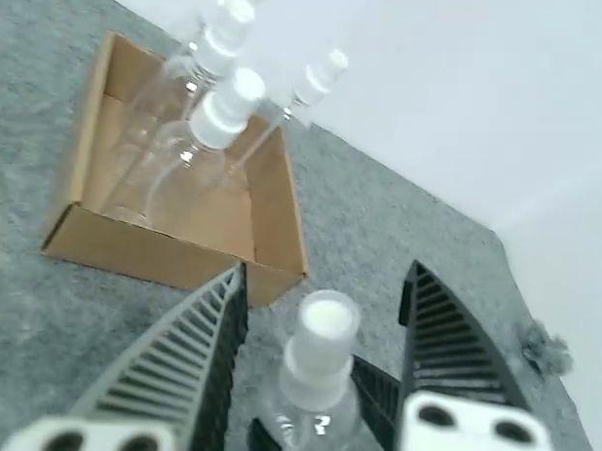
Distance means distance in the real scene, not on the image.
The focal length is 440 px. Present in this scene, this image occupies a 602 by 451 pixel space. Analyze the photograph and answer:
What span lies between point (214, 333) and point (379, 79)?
1.830ft

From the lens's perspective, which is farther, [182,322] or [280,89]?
[280,89]

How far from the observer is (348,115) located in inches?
25.07

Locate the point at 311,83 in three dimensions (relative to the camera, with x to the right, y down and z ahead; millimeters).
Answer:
(9, -123, 381)

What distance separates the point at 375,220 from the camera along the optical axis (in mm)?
566

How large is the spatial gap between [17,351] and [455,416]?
0.244 m

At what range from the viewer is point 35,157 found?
0.322 meters

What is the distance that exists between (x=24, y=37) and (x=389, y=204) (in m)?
0.450

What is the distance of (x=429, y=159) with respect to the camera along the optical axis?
27.76 inches

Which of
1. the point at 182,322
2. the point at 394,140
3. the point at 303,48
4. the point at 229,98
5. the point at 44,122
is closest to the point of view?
the point at 182,322

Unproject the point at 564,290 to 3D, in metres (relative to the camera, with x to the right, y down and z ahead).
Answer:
(0.432, 0.107, 0.722)

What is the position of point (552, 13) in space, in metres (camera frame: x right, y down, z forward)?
(0.306, -0.258, 0.535)

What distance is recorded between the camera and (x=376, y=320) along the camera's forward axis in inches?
17.92

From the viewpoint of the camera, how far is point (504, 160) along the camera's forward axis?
2.344 ft

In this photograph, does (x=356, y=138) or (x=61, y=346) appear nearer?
(x=61, y=346)

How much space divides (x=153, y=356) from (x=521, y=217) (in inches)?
33.79

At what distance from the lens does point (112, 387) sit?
84mm

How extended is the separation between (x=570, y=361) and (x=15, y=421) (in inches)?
27.38

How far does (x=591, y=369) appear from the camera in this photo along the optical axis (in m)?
0.644

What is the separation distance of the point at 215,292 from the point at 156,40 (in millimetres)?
471

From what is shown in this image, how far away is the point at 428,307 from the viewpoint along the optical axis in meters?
0.105

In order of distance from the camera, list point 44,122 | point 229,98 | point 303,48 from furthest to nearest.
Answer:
point 303,48 → point 44,122 → point 229,98

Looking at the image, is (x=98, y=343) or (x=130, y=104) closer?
(x=98, y=343)
